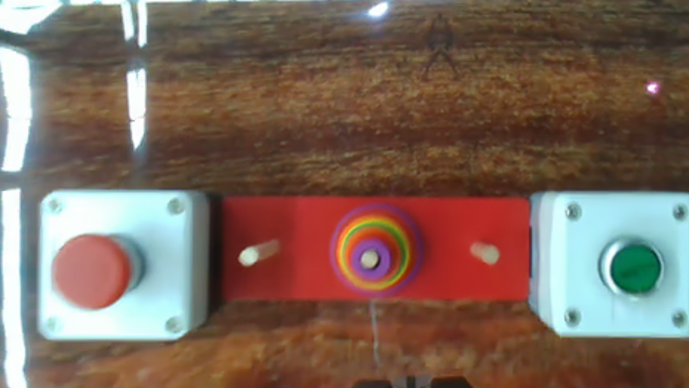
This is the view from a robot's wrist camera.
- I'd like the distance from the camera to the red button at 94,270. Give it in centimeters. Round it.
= 30
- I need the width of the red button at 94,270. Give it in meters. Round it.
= 0.03
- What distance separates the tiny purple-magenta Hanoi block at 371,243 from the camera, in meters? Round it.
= 0.33
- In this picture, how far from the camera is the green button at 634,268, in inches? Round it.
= 12
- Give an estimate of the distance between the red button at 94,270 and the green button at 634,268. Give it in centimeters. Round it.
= 25
